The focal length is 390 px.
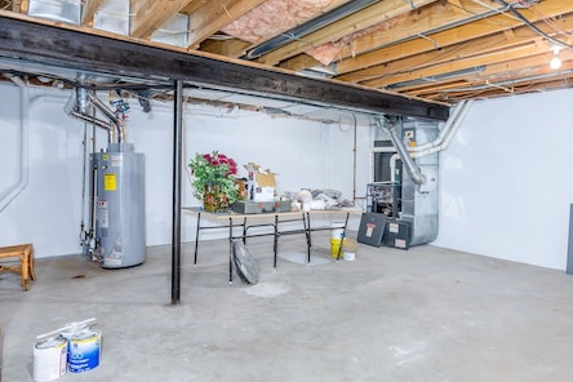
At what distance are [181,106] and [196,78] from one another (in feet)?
0.97

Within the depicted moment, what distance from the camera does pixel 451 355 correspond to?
2511 millimetres

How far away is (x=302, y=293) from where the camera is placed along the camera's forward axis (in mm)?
3866

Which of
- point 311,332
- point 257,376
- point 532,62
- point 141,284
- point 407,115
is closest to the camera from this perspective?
point 257,376

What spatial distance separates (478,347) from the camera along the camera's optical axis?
2606 millimetres

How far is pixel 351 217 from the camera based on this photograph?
7816 millimetres

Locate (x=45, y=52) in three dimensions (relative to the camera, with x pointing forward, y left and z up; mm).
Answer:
(2981, 1714, 1008)

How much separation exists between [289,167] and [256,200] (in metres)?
3.26

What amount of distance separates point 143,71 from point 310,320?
248 cm

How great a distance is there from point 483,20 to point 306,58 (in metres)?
1.69

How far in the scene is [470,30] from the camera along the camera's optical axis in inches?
115

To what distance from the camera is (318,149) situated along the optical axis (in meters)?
7.76

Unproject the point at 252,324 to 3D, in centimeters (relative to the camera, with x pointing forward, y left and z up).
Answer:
(314, 25, -105)

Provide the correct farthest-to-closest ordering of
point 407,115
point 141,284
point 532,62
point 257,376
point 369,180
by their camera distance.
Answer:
point 369,180, point 407,115, point 141,284, point 532,62, point 257,376

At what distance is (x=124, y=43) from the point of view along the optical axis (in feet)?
10.6

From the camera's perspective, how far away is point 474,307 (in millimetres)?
3356

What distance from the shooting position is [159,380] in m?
2.39

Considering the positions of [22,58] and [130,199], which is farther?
[130,199]

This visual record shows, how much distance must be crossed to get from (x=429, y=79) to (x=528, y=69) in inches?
40.3

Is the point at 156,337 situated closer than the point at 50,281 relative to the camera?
Yes

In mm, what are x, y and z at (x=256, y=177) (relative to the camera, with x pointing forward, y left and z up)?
(4301, 311, 154)

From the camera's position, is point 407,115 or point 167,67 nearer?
point 167,67

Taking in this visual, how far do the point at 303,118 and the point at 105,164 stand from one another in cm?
362
